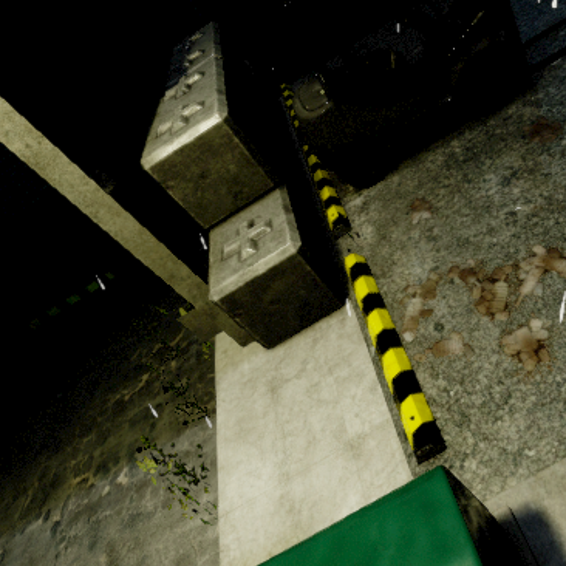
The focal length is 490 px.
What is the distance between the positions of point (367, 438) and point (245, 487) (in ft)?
3.74

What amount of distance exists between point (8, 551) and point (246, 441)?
11.4 ft

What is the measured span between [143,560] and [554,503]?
3788 millimetres

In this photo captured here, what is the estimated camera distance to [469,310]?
3.95 metres

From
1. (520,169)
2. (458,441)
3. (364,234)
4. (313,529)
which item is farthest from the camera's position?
(364,234)

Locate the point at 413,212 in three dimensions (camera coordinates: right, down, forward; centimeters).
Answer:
(139, -75, 507)

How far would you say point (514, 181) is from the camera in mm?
4487

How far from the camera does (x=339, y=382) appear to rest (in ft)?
14.6

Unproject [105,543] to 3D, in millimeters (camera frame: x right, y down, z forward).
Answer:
(-1658, 2490, 5481)

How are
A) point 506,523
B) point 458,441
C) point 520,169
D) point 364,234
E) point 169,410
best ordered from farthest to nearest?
point 169,410 → point 364,234 → point 520,169 → point 458,441 → point 506,523

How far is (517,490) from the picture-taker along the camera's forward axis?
9.38ft

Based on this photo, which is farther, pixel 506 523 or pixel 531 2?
pixel 531 2

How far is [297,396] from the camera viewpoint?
4630mm

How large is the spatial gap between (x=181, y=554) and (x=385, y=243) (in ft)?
11.0

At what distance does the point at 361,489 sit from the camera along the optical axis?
3740mm

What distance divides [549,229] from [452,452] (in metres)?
2.03

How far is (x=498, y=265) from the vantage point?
4.03 meters

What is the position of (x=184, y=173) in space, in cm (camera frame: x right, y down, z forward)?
(-92, -107, 491)

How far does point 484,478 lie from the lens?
3.15 metres

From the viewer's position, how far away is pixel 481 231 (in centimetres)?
436

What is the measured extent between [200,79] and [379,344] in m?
3.67

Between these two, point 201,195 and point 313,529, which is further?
point 201,195

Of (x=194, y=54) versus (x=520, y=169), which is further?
(x=194, y=54)
